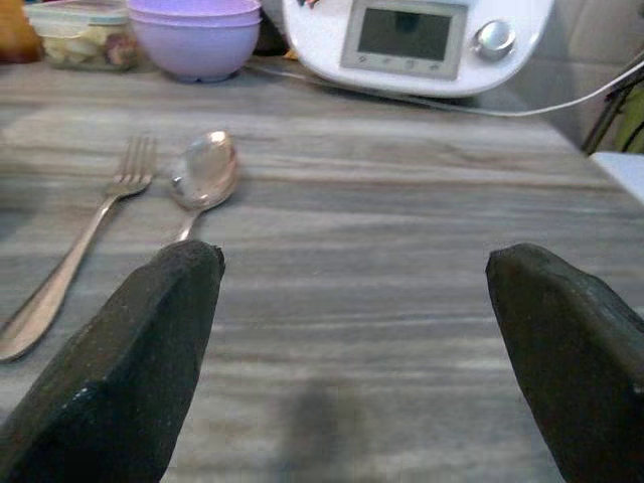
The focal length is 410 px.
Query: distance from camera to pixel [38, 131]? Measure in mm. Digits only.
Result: 317
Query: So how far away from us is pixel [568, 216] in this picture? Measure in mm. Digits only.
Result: 255
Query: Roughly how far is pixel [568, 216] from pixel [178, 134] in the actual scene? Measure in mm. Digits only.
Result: 287
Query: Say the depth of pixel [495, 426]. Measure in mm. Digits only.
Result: 135
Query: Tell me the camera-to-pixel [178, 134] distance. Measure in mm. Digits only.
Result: 327
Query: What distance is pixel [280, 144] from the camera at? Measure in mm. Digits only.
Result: 322
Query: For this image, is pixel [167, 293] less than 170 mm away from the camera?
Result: yes
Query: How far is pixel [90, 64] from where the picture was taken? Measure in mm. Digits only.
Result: 464
